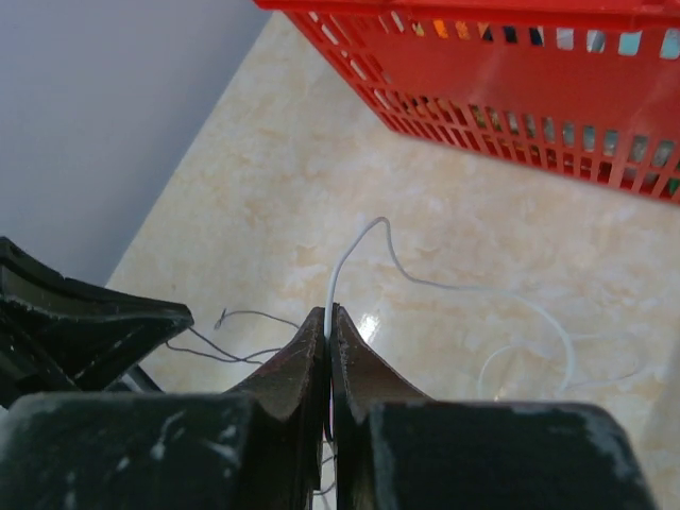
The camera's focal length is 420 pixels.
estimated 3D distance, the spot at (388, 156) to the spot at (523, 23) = 29 cm.
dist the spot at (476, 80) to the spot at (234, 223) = 38 cm.
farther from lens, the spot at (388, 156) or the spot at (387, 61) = The spot at (388, 156).
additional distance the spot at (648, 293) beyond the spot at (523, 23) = 12 cm.
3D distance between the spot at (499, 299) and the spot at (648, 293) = 11 cm.
